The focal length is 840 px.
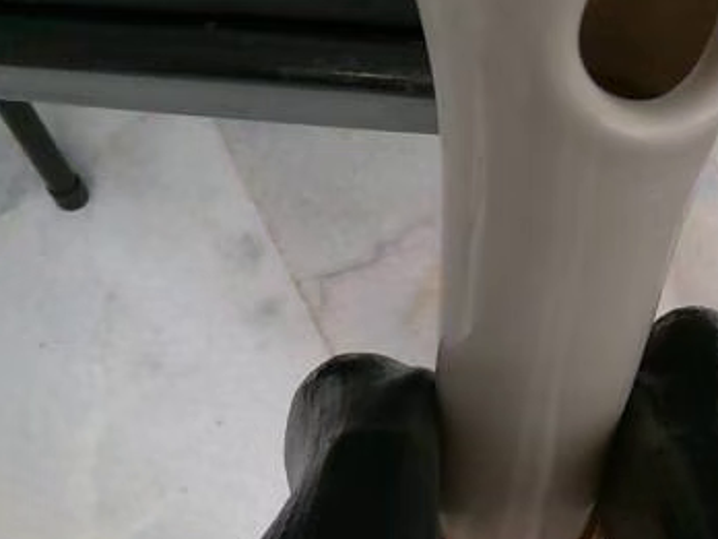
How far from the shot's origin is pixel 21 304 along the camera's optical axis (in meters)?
0.673

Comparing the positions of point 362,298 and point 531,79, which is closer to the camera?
point 531,79

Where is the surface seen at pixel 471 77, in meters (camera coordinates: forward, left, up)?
(0.062, -0.008, 0.014)

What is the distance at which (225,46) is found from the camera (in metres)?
0.178

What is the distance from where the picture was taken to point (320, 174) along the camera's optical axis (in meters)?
0.622

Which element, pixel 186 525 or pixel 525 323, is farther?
pixel 186 525

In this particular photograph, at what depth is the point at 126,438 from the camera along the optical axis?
2.166ft

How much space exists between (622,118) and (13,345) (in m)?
0.681

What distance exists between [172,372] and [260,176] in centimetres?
16.3

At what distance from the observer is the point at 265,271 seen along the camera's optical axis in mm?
633

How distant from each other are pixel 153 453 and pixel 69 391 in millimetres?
81

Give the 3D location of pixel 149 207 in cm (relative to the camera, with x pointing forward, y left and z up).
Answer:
(65.0, 15.3, 4.4)

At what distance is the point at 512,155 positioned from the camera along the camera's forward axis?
64mm

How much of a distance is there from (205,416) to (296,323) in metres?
0.102

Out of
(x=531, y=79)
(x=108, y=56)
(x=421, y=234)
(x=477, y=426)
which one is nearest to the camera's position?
(x=531, y=79)

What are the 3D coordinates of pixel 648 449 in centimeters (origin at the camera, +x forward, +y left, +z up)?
(7.5, -2.7, -1.7)

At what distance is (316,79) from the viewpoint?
17.3 cm

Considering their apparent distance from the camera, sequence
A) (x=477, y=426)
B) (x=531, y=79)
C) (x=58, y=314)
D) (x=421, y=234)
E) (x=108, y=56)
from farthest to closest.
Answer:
(x=58, y=314) > (x=421, y=234) > (x=108, y=56) > (x=477, y=426) > (x=531, y=79)

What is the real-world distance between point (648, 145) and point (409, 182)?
55.0 cm

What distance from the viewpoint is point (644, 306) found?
75mm

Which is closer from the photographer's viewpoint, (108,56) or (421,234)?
(108,56)

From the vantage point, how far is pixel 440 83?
0.066 meters

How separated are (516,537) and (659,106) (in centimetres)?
5.3
